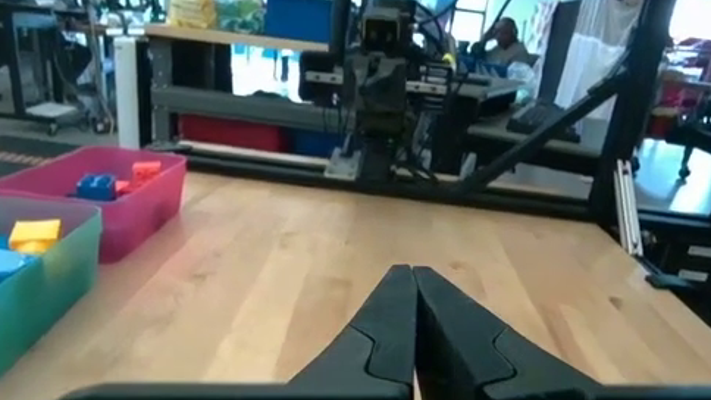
What's the depth of point (442, 253) in this frame, in meters? Roughly is fine.

Around 0.55 m.

Depth reading at point (38, 9), in meters? Roughly is fine.

Around 3.13 m.

What's the length of the vector from point (326, 68) to point (256, 322), in meters? Roughly is fine.

Around 0.34 m.

What's the distance from my viewpoint to point (326, 68), in meters? Roughly is fine.

Around 0.59 m.

So is point (256, 322) further from the camera than 0.2 m, would you say? Return a boolean.

True

Find the distance between point (77, 75) and the camera. In meters, please. Roughly is fine.

Around 3.43 m.

How far is it from point (514, 261) over to point (256, 269), in meters? Roughly is fine.

Around 0.30 m.

Is it more than 1.2 m from the camera to point (256, 269)? Return a boolean.

False

